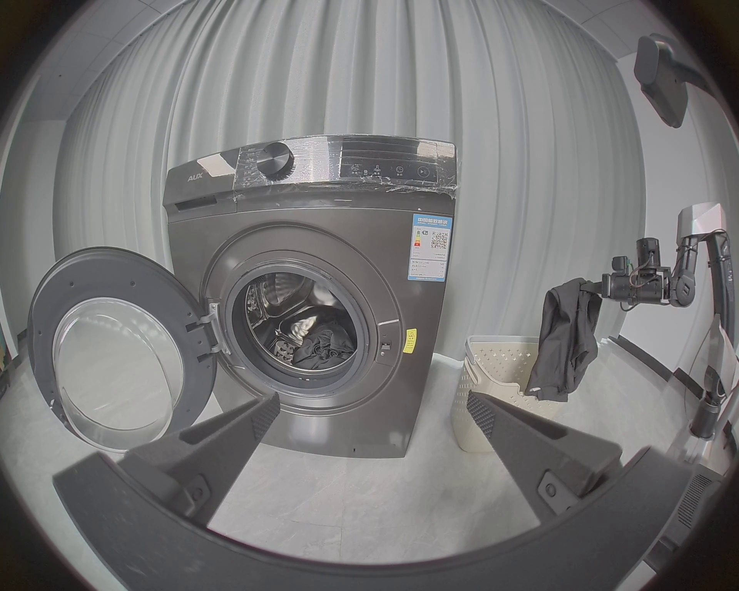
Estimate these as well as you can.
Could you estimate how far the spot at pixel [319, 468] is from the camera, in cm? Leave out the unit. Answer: 51.1
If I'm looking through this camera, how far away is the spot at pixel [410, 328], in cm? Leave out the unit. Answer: 38.1
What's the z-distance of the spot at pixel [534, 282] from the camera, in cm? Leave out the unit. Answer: 90.7
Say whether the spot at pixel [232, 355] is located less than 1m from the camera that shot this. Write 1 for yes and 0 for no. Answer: 1
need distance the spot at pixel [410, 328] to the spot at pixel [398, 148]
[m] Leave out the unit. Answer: 0.321
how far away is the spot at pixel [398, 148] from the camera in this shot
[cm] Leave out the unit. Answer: 27.7
